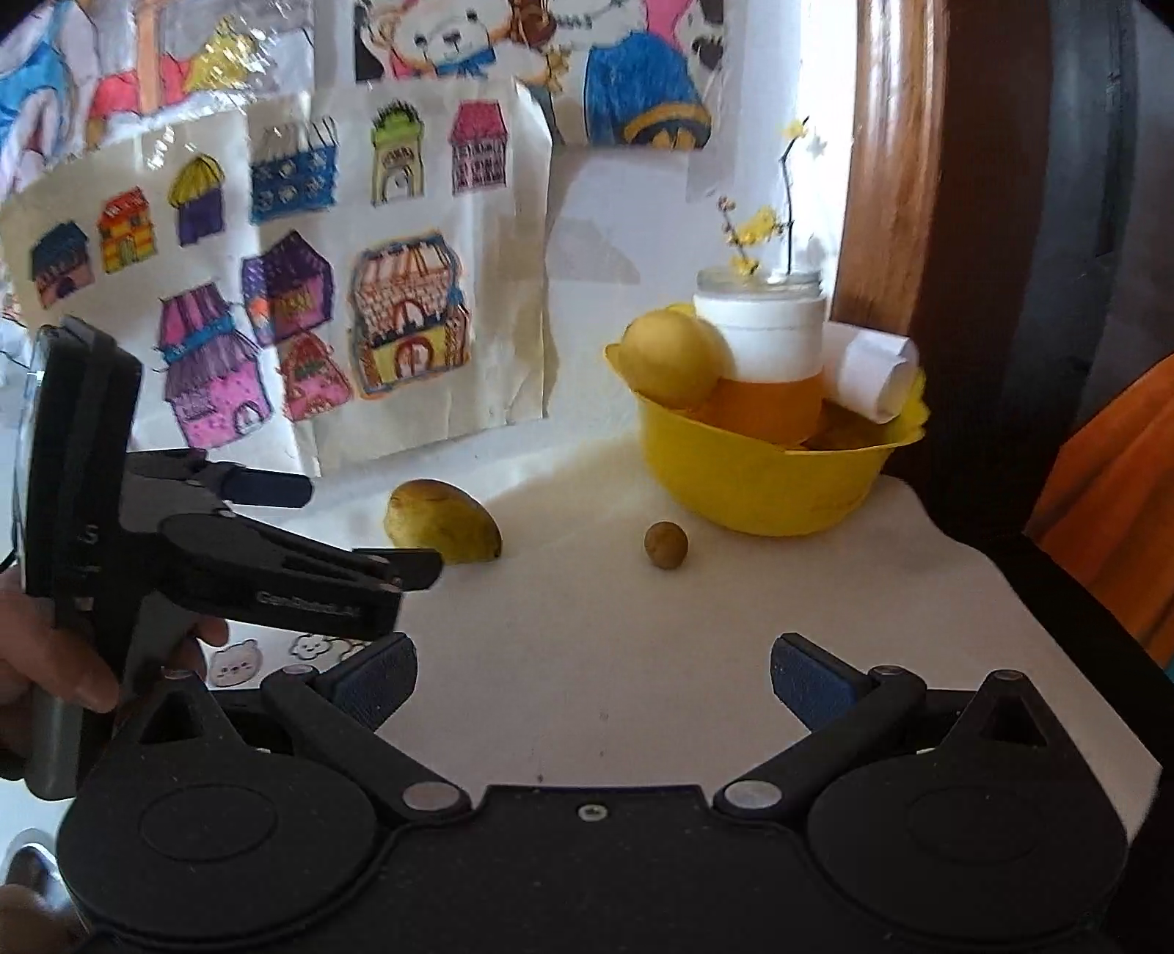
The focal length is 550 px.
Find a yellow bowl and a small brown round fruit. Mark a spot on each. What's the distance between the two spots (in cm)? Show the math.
Yellow bowl: at (762, 484), depth ≈ 30.2 cm
Small brown round fruit: at (666, 542), depth ≈ 33.1 cm
Difference across the image ≈ 6.2 cm
Depth difference = 33.1 − 30.2 = 2.9 cm
Total distance = √(difference across the image² + depth difference²) = √(6.2² + 2.9²) = 6.8 cm
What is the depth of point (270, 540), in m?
0.169
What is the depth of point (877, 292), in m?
0.354
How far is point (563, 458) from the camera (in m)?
0.431
